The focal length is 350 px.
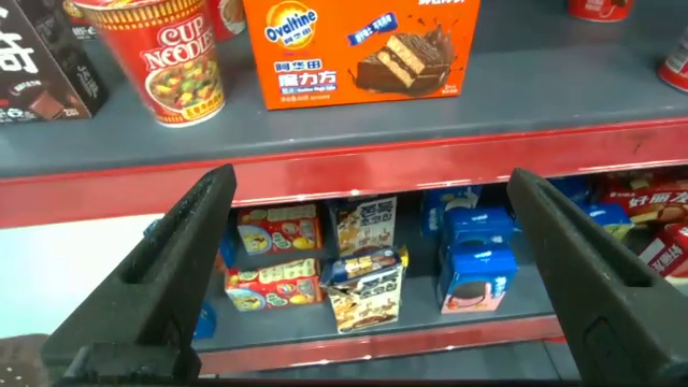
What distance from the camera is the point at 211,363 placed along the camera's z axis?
59.1 cm

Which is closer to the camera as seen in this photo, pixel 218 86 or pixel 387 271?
pixel 218 86

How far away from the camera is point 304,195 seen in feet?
0.952

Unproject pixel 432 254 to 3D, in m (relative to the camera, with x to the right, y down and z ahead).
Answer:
(0.177, 0.109, 0.689)

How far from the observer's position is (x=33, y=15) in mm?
262

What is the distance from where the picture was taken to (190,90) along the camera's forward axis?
28.0cm

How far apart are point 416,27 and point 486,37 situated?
0.603 feet

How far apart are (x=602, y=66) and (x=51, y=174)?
0.519 metres

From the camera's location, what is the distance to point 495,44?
1.290ft

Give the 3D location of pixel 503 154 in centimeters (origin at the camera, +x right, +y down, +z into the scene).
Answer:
(13.4, -3.7, 29.1)

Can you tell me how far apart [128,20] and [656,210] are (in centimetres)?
89.7

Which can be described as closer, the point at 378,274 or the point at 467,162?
the point at 467,162

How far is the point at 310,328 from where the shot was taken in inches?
23.62

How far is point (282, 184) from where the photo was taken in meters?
0.285

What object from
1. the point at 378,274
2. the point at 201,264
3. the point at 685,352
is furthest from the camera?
the point at 378,274

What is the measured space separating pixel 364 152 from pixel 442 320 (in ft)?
1.454

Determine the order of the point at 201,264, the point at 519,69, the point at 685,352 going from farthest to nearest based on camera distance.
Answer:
the point at 519,69 > the point at 201,264 > the point at 685,352

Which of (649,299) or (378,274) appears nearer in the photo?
(649,299)

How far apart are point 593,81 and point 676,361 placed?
0.356 meters

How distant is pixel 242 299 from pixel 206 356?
0.367ft

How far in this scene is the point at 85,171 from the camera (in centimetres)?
28.3

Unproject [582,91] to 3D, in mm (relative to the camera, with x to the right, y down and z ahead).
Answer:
(224, -99, 323)

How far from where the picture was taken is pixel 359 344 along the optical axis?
0.598 m
